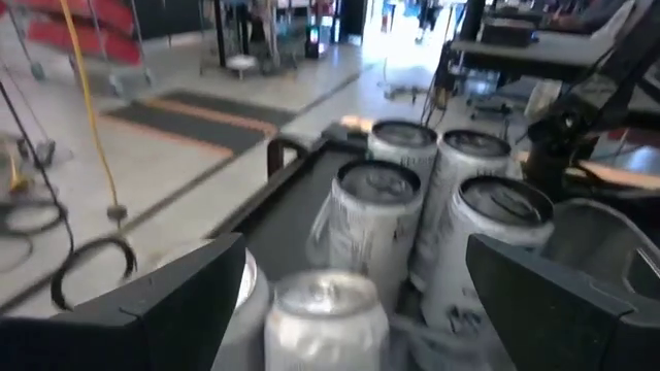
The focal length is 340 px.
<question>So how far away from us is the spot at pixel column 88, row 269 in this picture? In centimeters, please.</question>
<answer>133.8cm</answer>
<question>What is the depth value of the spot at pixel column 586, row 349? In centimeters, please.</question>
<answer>6.3cm</answer>
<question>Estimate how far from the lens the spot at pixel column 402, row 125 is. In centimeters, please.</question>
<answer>28.9cm</answer>
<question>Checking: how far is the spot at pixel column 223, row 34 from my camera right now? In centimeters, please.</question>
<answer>379.5cm</answer>
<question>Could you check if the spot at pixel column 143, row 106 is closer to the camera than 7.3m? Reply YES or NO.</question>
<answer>YES</answer>
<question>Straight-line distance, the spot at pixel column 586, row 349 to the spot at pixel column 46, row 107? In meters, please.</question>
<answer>3.778m</answer>
